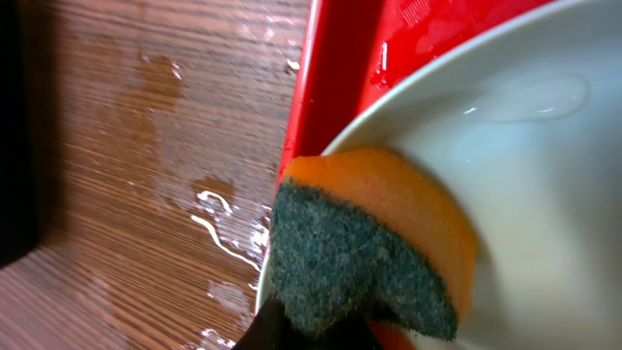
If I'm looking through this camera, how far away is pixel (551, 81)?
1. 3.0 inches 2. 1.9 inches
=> 1. 3.0 inches
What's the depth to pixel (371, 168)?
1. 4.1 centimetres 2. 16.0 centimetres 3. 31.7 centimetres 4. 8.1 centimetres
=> 4. 8.1 centimetres
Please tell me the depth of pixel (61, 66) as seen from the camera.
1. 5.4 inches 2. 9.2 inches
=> 1. 5.4 inches
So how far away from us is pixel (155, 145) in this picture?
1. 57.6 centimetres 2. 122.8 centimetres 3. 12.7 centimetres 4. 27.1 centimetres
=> 3. 12.7 centimetres
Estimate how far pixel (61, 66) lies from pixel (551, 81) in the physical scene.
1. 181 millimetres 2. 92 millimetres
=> 1. 181 millimetres
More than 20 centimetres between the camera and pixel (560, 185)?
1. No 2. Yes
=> 1. No
